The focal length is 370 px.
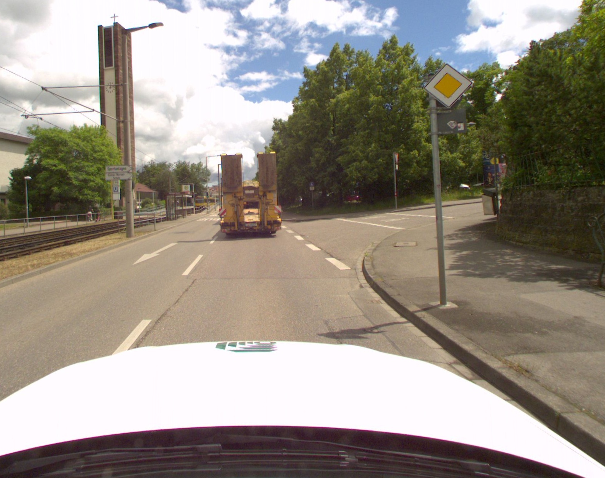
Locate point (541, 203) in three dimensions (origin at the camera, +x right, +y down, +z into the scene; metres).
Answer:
(5.14, -0.83, 9.12)

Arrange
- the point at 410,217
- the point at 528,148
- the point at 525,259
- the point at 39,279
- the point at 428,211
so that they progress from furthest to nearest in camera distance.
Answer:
the point at 428,211 → the point at 410,217 → the point at 528,148 → the point at 525,259 → the point at 39,279

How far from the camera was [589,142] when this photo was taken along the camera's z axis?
7947mm

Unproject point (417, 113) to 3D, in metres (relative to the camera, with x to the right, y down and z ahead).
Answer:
(7.84, -8.79, 27.11)

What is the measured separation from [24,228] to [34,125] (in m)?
17.0

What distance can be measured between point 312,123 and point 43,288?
29.2 metres

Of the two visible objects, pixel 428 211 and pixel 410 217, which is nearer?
pixel 410 217

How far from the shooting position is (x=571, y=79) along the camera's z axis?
7302mm

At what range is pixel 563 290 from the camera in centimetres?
583

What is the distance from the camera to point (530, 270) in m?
7.04

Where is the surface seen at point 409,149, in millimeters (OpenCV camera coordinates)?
(7539, -6522, 28298)

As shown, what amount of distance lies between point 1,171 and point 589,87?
75.9 meters

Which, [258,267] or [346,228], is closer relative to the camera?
[258,267]

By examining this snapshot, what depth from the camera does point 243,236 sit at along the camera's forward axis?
619 inches

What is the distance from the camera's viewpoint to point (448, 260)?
822 cm

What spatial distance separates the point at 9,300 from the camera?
5.44m

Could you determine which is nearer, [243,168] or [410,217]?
[243,168]

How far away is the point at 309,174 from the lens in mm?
33003

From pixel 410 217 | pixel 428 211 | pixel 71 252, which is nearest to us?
pixel 71 252

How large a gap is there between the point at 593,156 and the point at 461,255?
9.75 ft

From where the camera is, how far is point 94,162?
37970 mm

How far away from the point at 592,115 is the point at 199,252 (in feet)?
30.3

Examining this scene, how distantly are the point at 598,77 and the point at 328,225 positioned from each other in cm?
1379
